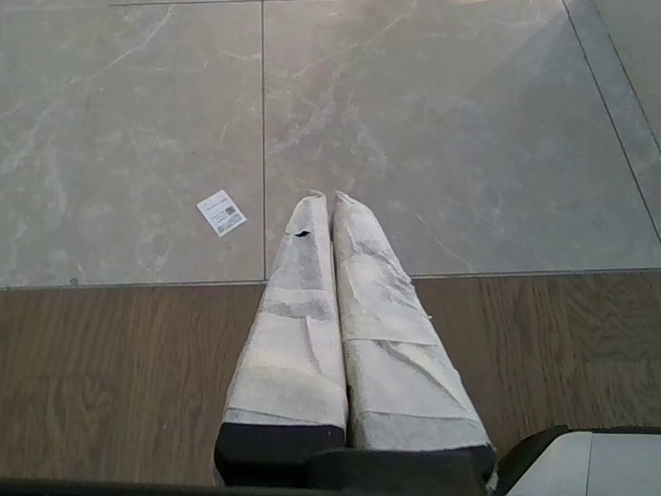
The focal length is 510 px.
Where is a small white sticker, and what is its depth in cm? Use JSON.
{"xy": [222, 213], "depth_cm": 82.6}
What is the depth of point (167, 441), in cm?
66.4
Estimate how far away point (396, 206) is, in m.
0.827
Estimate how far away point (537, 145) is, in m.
0.877
